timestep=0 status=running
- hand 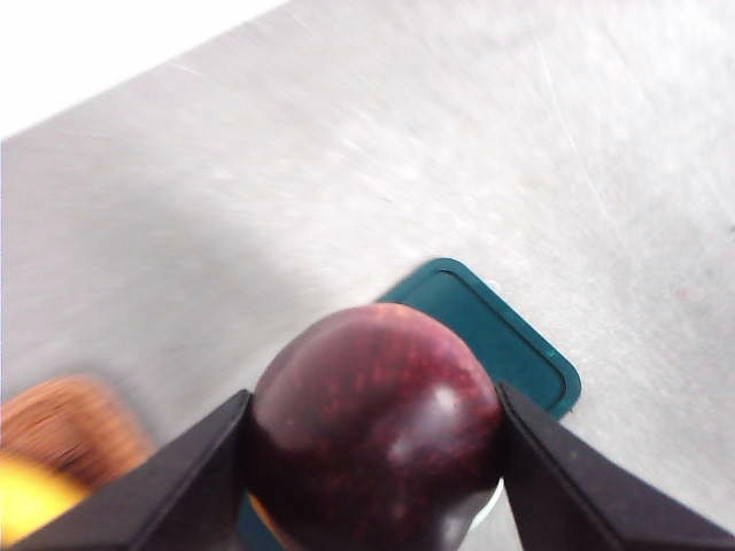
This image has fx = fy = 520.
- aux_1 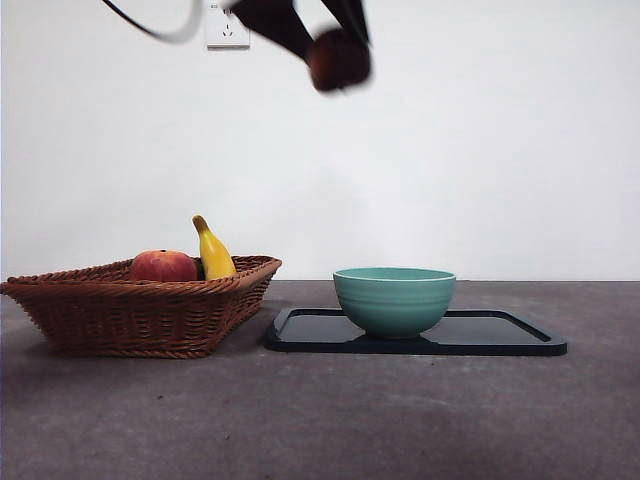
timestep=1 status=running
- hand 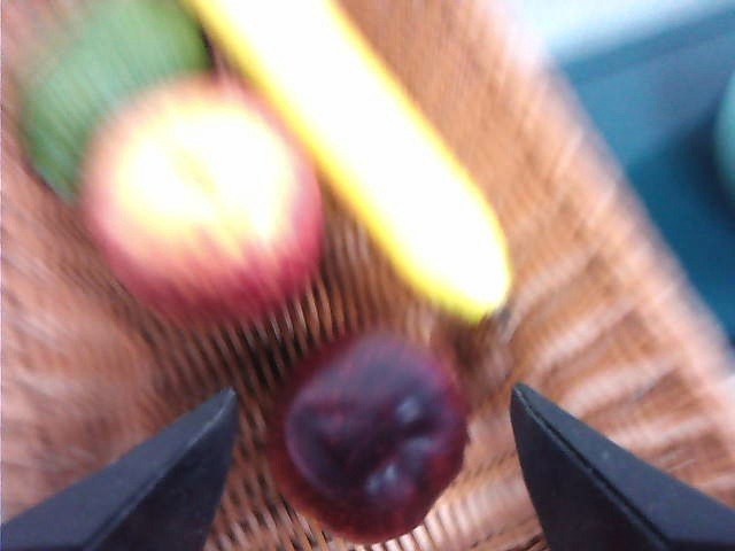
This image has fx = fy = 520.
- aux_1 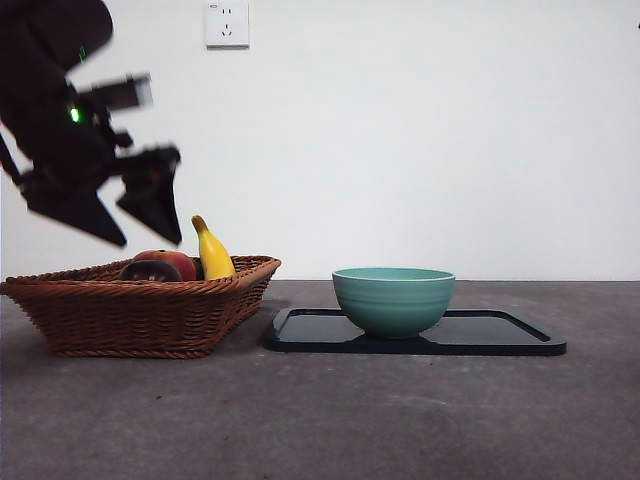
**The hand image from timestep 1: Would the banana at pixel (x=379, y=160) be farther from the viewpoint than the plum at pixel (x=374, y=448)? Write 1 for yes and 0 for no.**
1

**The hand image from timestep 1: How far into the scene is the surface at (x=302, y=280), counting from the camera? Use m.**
0.172 m

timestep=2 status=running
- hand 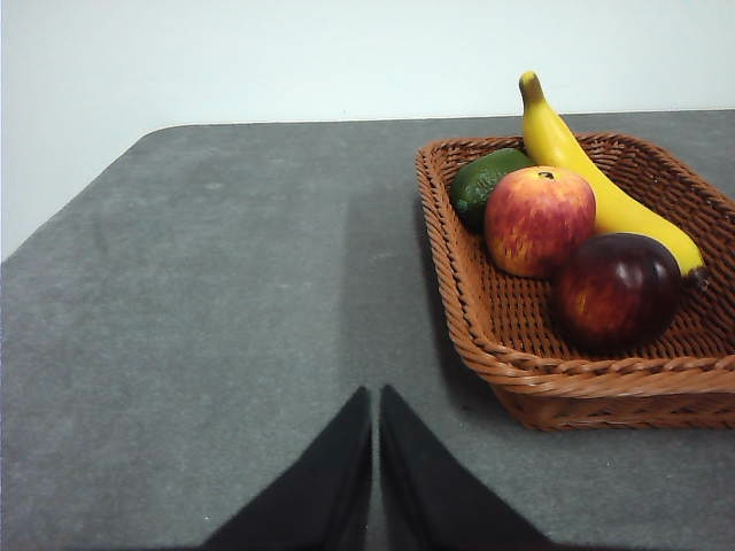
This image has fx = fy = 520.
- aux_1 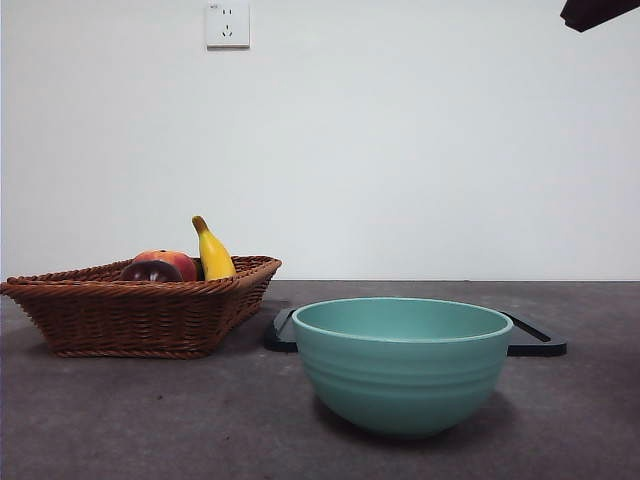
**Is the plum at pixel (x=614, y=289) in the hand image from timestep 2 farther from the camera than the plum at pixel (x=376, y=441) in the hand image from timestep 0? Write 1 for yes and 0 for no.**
1

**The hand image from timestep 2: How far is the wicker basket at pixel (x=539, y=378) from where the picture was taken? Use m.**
0.207 m

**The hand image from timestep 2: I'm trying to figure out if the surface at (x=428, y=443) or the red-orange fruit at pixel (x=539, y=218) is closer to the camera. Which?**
the surface at (x=428, y=443)

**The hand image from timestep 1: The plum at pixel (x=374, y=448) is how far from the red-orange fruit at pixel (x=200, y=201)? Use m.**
0.084 m

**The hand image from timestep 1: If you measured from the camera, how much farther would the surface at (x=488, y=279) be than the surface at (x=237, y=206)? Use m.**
0.028 m

